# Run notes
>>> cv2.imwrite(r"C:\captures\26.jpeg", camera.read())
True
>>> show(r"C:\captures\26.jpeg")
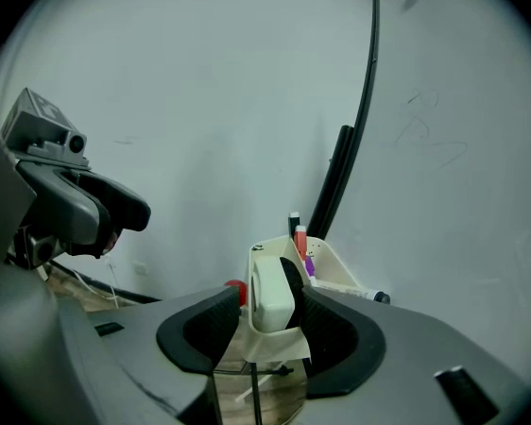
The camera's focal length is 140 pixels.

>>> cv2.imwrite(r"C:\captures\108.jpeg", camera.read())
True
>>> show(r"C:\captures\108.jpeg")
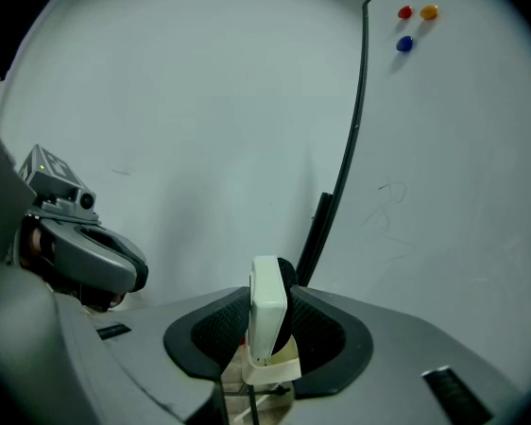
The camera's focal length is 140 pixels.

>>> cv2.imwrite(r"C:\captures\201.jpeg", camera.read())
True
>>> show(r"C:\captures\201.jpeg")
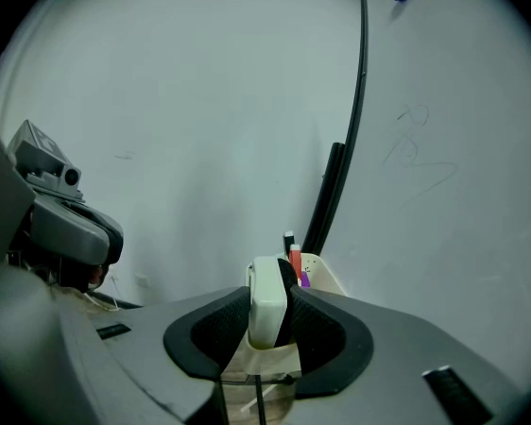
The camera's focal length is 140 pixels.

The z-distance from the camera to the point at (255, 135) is 55.3 cm.
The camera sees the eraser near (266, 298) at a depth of 9.4 cm.
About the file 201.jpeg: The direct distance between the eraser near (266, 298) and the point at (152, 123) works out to 75.0 cm.
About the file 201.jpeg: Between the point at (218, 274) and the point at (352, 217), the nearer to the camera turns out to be the point at (352, 217).
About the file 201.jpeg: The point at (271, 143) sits 57.1 cm from the camera.
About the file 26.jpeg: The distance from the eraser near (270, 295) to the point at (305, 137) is 63.9 cm.
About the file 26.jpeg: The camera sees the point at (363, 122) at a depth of 14.2 cm.
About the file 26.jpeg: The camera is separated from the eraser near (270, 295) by 9.5 cm.
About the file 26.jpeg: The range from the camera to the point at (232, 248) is 71.0 cm.
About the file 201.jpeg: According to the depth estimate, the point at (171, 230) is 61.3 cm from the camera.
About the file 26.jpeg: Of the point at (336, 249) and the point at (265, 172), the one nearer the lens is the point at (336, 249).
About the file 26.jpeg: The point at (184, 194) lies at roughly 58.2 cm from the camera.
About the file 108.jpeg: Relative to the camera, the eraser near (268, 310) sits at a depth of 8.6 cm.
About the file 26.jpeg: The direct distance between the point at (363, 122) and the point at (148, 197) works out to 77.7 cm.
